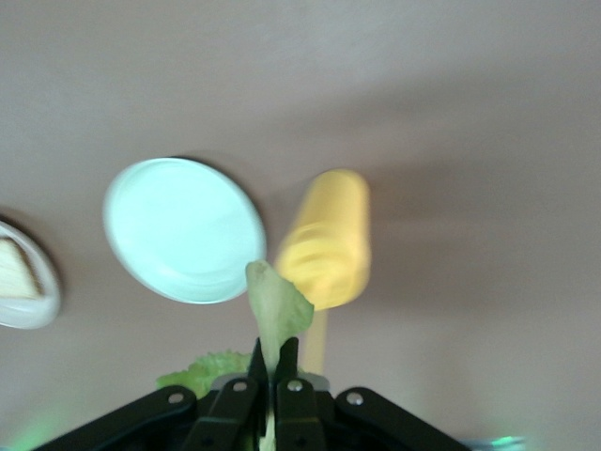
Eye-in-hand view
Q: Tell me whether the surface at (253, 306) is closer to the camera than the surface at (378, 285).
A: Yes.
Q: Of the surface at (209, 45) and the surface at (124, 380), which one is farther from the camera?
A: The surface at (124, 380).
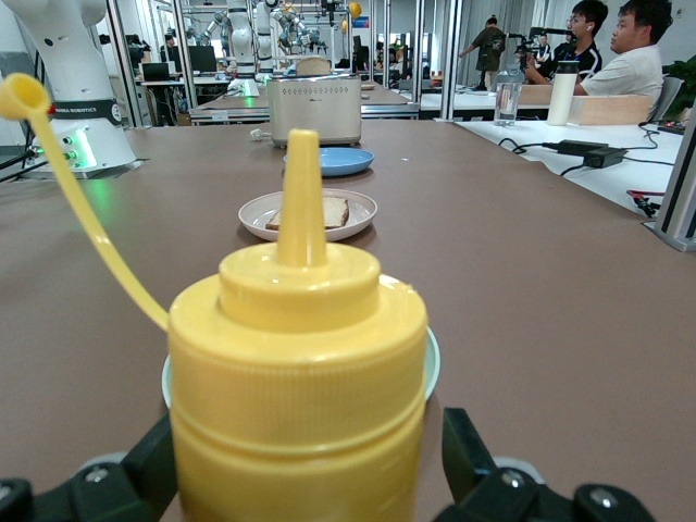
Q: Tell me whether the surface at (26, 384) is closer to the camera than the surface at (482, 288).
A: Yes.
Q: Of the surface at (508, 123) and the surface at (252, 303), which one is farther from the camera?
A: The surface at (508, 123).
